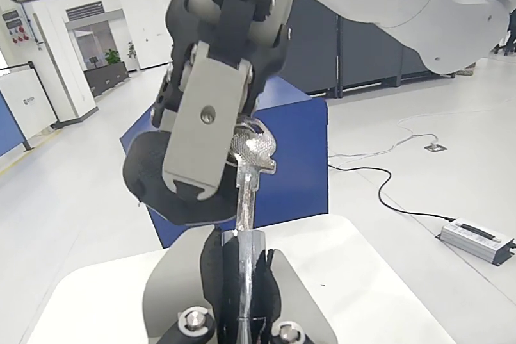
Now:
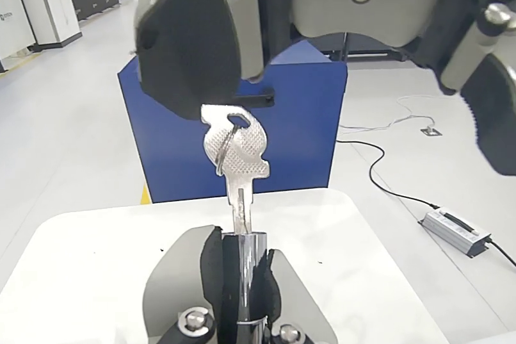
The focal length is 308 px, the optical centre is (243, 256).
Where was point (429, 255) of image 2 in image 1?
[453, 269]
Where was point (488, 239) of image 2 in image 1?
[511, 244]
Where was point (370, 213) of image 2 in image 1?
[385, 234]
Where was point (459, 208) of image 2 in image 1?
[475, 217]
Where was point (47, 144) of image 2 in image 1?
[72, 209]
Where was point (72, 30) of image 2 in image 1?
[88, 106]
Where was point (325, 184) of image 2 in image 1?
[325, 210]
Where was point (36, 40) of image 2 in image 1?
[57, 118]
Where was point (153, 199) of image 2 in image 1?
[164, 245]
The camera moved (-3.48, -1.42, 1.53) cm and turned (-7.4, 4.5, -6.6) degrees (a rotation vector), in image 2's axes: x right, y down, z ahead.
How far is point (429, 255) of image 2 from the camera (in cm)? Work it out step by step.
In image 1: (453, 269)
Lens distortion: too large to triangulate
Depth by eye ~ 135.5 cm
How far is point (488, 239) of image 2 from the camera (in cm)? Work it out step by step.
In image 1: (511, 244)
Lens distortion: too large to triangulate
Depth by eye ~ 132.8 cm
